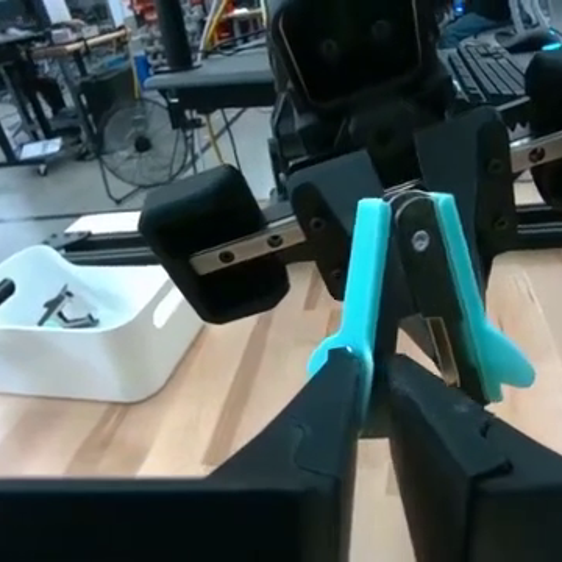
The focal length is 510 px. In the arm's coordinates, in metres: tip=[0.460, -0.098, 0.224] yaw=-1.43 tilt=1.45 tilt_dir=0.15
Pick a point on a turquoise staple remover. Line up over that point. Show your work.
Turquoise staple remover: pixel (372, 266)
Spot straight below the gripper: (372, 374)
Gap right in the picture: about 0.002 m
Gap up in the picture: about 0.015 m
Picture right, in the arm's axes = (cos(yaw), sin(yaw)) = (cos(-1.43), sin(-1.43)) = (0.140, -0.990)
Picture up, in the arm's axes = (-sin(yaw), cos(yaw)) = (0.990, 0.140)
Move = gap right * picture right + gap up * picture up = 0.002 * (0.140, -0.990) + 0.015 * (0.990, 0.140) = (0.015, 0.000) m
Goal = tip + move = (0.460, -0.098) + (0.015, 0.000) = (0.475, -0.098) m
Distance to move = sqrt(0.015^2 + 0.000^2) = 0.015 m
Lined up to begin with (within 0.02 m)? 0.015 < 0.02, so yes
